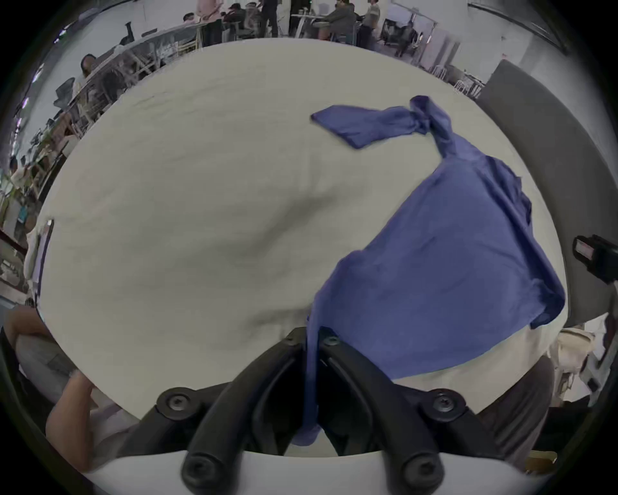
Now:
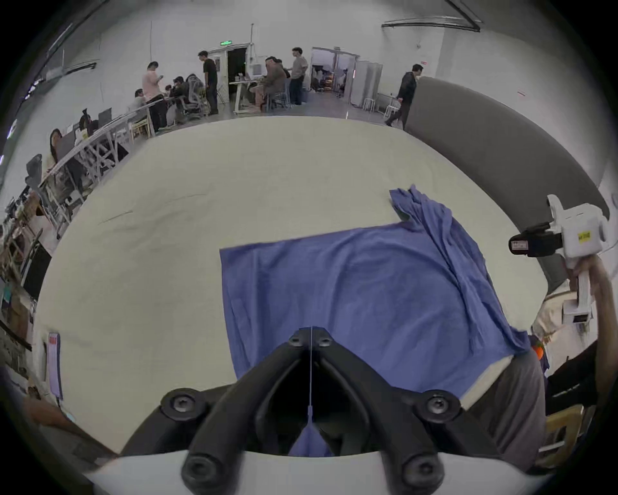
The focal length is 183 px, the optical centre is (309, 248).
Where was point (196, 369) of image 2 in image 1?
[188, 242]
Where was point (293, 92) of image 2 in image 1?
[361, 37]
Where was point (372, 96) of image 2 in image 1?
[445, 65]
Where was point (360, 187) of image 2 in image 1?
hidden
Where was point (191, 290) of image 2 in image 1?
[219, 145]
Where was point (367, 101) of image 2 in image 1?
[438, 68]
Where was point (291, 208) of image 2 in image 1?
[363, 102]
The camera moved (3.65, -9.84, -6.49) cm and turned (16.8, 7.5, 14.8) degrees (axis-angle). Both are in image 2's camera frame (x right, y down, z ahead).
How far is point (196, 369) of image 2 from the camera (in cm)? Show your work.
In image 1: (188, 242)
Lens distortion: too large to triangulate
Depth ≈ 17.4 cm
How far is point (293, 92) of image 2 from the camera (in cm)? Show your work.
In image 1: (361, 37)
Lens distortion: too large to triangulate
Depth ≈ 348.7 cm
